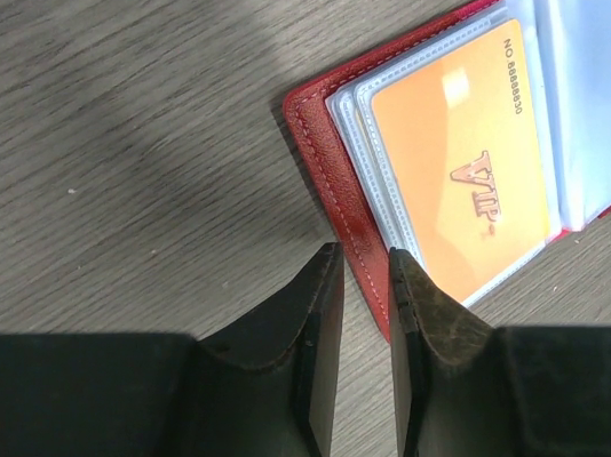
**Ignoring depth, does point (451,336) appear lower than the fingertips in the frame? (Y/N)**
Y.

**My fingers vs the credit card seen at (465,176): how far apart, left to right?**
Right 0.032 m.

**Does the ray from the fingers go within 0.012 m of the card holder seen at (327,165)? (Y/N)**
N.

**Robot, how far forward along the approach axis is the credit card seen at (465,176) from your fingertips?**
0.021 m.

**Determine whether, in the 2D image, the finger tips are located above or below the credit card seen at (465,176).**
Below.

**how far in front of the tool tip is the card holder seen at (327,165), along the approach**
0.014 m.

